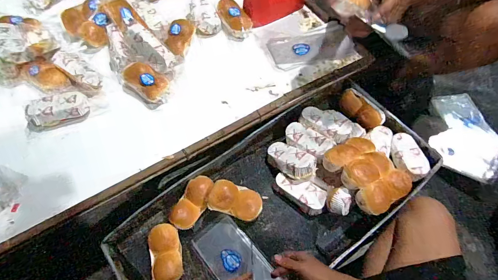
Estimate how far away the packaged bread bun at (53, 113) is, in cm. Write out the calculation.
Edges: (25, 118), (89, 102)
Actual size ≈ 16.8 cm
Size in the image = sqrt((89 - 25)^2 + (118 - 102)^2) = 66 px
Focal length ≈ 280 px
Depth = focal length * actual size / size in the image = 280 * 16.8 / 66 = 71.3 cm
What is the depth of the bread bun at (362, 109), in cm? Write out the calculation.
Edges: (342, 93), (383, 124)
Actual size ≈ 15.1 cm
Size in the image = sqrt((383 - 342)^2 + (124 - 93)^2) = 51 px
Depth = focal length * actual size / size in the image = 280 * 15.1 / 51 = 82.9 cm
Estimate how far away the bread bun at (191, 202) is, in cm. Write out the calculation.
Edges: (209, 178), (176, 228)
Actual size ≈ 15.6 cm
Size in the image = sqrt((209 - 176)^2 + (228 - 178)^2) = 60 px
Depth = focal length * actual size / size in the image = 280 * 15.6 / 60 = 72.8 cm
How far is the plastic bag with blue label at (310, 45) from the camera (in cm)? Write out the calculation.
Edges: (273, 62), (351, 40)
Actual size ≈ 23.8 cm
Size in the image = sqrt((351 - 273)^2 + (62 - 40)^2) = 81 px
Depth = focal length * actual size / size in the image = 280 * 23.8 / 81 = 82.3 cm
